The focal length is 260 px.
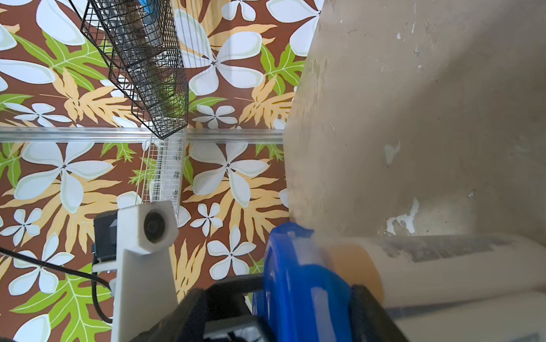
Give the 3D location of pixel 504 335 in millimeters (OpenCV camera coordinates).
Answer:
(96, 63, 113)

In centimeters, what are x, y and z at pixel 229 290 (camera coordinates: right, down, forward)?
(-3.2, 8.2, 20.4)

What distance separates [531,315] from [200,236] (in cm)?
79.4

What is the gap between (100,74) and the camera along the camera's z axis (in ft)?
2.099

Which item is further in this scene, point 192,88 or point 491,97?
point 192,88

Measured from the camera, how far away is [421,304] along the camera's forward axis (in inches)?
4.46

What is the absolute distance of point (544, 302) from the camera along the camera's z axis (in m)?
0.123

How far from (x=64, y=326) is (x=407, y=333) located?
35.14 inches

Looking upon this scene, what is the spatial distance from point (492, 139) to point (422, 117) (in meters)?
0.068

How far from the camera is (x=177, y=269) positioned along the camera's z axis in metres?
0.788

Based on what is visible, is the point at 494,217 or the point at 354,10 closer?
the point at 494,217

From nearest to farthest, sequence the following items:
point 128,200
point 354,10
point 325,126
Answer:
point 354,10
point 325,126
point 128,200

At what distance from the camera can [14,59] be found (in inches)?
22.77

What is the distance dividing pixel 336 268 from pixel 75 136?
3.343ft

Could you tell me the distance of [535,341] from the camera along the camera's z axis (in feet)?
0.379

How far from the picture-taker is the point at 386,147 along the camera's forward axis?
290 mm

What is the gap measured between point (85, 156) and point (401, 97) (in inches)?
37.27

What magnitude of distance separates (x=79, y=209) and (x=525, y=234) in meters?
0.974

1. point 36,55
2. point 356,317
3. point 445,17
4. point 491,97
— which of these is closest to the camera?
point 356,317

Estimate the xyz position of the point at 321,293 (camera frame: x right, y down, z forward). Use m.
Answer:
(0.018, 0.042, 0.102)

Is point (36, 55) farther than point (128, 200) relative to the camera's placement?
No

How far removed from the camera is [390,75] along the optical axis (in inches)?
10.84

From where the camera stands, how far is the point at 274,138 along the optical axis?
37.53 inches
